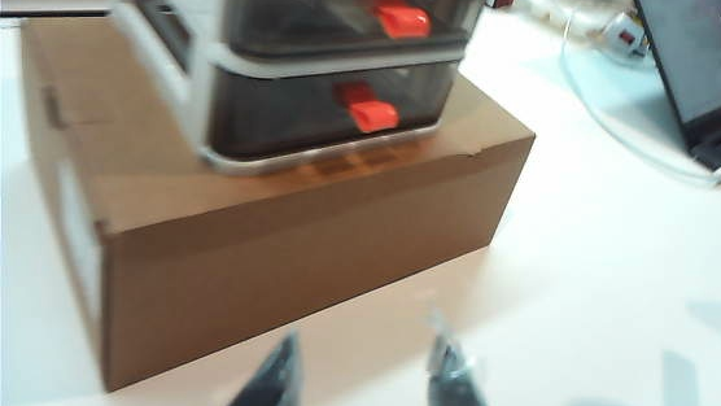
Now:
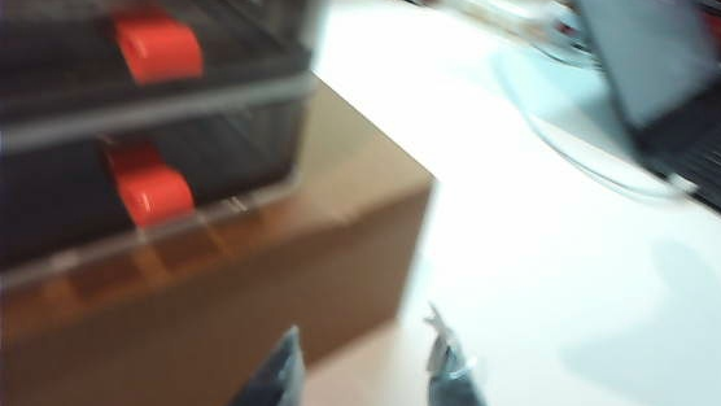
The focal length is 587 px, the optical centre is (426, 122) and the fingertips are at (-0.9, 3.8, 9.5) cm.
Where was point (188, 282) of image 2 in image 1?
[381, 173]
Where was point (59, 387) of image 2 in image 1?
[301, 230]
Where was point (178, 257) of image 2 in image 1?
[374, 160]
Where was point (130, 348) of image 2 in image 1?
[342, 213]
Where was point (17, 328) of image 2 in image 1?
[281, 187]
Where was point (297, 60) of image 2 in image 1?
[461, 37]
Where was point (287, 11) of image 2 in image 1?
[451, 4]
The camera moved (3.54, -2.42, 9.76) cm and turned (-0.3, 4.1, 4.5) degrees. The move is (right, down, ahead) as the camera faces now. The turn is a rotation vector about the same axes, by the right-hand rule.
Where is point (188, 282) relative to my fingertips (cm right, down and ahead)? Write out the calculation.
In image 1: (381, 173)
Lens distortion: small
Corrected for the turn = (381, 173) rotated by (0.3, -4.1, -4.5) degrees = (343, 175)
Shift in x = 343 − 188 = 155 px
Pixels from centre = 343 − 426 = -83 px
Depth = (focal length × move right − pixels from centre × move ahead) / shift = (587 × 3.54 − (-83) × 9.76) / 155 = (2077.98 − (-810.08)) / 155 = 2888.06 / 155 = 18.6 cm
Right of the camera = (x − centre x) × depth / focal length = (188 − 426) × 18.6 / 587 = -7.5 cm
Down from the camera = (y − centre y) × depth / focal length = (282 − 122) × 18.6 / 587 = 5.1 cm
From the fingertips = (right, down, depth) − fingertips = (-7.5, 5.1, 18.6) − (-0.9, 3.8, 9.5) = (-6.6, 1.3, 9.1) cm
Between the fingers? no
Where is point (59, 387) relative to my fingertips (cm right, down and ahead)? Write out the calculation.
In image 1: (301, 230)
Lens distortion: small
Corrected for the turn = (301, 230) rotated by (0.3, -4.1, -4.5) degrees = (265, 240)
Shift in x = 265 − 59 = 206 px
Pixels from centre = 265 − 426 = -161 px
Depth = (focal length × move right − pixels from centre × move ahead) / shift = (587 × 3.54 − (-161) × 9.76) / 206 = (2077.98 − (-1571.36)) / 206 = 3649.34 / 206 = 17.7 cm
Right of the camera = (x − centre x) × depth / focal length = (59 − 426) × 17.7 / 587 = -11.1 cm
Down from the camera = (y − centre y) × depth / focal length = (387 − 122) × 17.7 / 587 = 8.0 cm
From the fingertips = (right, down, depth) − fingertips = (-11.1, 8.0, 17.7) − (-0.9, 3.8, 9.5) = (-10.2, 4.2, 8.2) cm
Between the fingers? no
